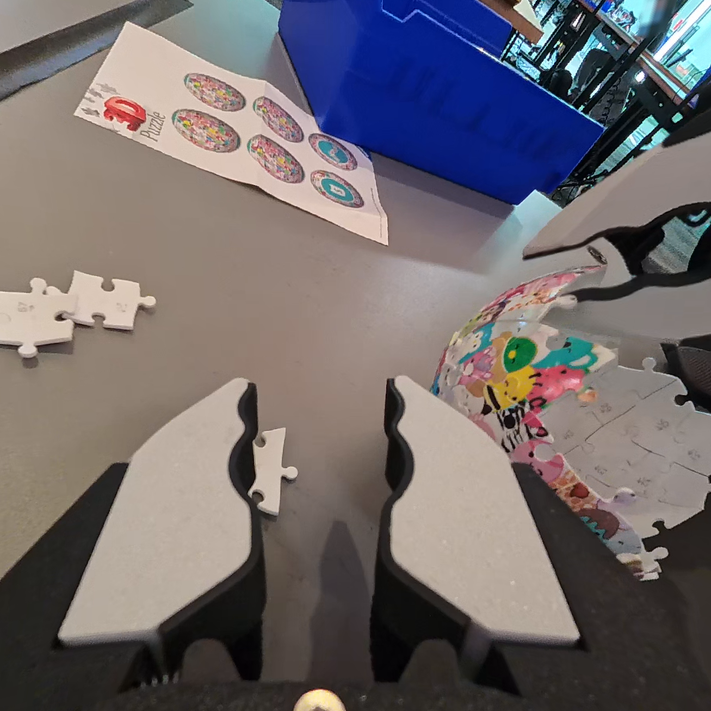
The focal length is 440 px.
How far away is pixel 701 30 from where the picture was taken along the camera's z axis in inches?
224.04

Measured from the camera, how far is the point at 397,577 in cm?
6.5

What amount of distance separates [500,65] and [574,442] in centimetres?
32.2

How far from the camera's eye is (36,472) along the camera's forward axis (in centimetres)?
13.6

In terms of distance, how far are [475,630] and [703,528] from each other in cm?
37.8

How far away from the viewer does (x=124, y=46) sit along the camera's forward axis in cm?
32.9

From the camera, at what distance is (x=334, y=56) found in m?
0.387

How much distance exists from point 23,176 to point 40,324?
0.093 m

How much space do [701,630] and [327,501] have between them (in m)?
0.254

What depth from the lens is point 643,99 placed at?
10.099 ft

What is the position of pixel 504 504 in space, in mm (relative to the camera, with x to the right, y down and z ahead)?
(28, 29, 81)

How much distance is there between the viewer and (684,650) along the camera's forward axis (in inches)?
2.27

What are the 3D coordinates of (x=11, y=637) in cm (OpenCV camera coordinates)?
(-4.8, 3.9, 5.2)

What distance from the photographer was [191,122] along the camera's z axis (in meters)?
0.315

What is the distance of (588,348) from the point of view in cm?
14.3

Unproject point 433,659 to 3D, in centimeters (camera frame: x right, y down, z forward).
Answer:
(1.0, 4.0, 5.3)

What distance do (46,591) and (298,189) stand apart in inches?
12.27

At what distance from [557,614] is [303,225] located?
282 mm
